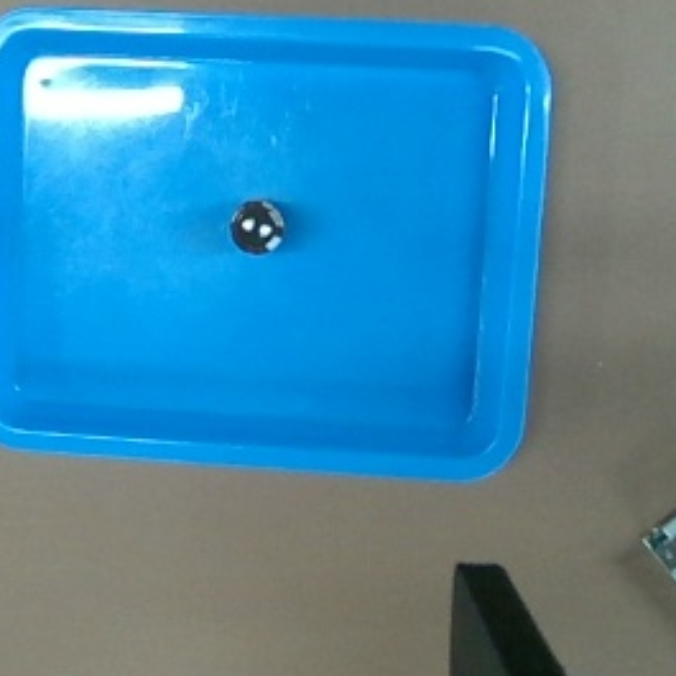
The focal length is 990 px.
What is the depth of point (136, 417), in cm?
61.3
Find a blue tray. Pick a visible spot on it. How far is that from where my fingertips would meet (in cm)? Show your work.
Where the fingertips would meet: pixel (160, 617), depth ~ 16.4 cm
Blue tray: pixel (363, 348), depth ~ 60.7 cm
Forward = object depth - fingertip depth = 60.7 - 16.4 = 44.3 cm
Right of the fingertips ~ 9.7 cm
Down from the fingertips ~ 0.2 cm
Distance = sqrt(forward**2 + right**2 + down**2) = sqrt(44.3**2 + 9.7**2 + 0.2**2) = 45.3 cm
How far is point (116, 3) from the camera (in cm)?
59.7
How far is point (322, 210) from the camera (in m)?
0.60
